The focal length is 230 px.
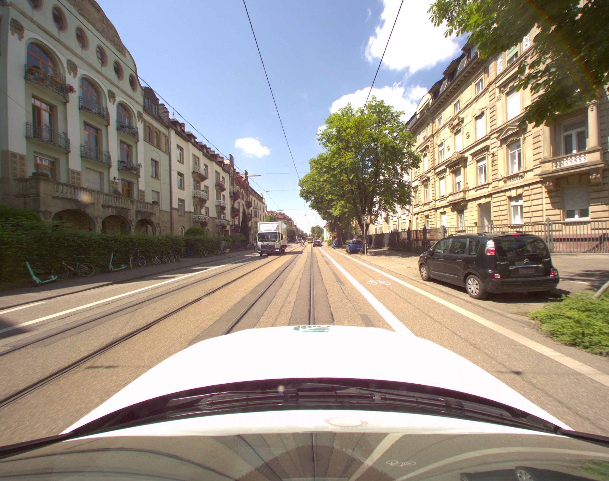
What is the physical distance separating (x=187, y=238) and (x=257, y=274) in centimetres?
1559

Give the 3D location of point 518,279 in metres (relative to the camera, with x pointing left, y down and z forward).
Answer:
(-4.72, 0.89, 5.11)

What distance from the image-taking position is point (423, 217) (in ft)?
97.5

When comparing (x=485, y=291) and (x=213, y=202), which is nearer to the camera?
(x=485, y=291)

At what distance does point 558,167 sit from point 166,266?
24343mm

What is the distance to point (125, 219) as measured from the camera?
1868 cm

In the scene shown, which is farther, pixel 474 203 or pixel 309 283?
pixel 474 203

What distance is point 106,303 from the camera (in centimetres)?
620

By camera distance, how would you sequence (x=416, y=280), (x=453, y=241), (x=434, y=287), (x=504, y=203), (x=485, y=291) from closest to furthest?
(x=485, y=291) < (x=453, y=241) < (x=434, y=287) < (x=416, y=280) < (x=504, y=203)

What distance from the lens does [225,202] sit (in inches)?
1676

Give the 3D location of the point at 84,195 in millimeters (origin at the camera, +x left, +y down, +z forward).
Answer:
(15082, -2914, 15309)

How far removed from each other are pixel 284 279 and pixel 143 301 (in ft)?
14.4

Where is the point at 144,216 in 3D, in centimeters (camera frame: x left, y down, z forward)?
(1482, -203, 2060)

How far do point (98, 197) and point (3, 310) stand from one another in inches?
521

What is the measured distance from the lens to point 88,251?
11432mm

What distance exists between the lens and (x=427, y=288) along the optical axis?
7.02m

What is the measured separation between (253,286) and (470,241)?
6.46 m

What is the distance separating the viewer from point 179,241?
18.9 m

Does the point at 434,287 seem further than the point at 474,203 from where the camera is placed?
No

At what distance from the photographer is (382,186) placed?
17.4 meters

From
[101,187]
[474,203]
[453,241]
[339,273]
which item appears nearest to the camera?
[453,241]

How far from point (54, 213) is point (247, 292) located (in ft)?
50.0

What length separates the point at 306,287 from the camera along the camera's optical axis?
23.5ft
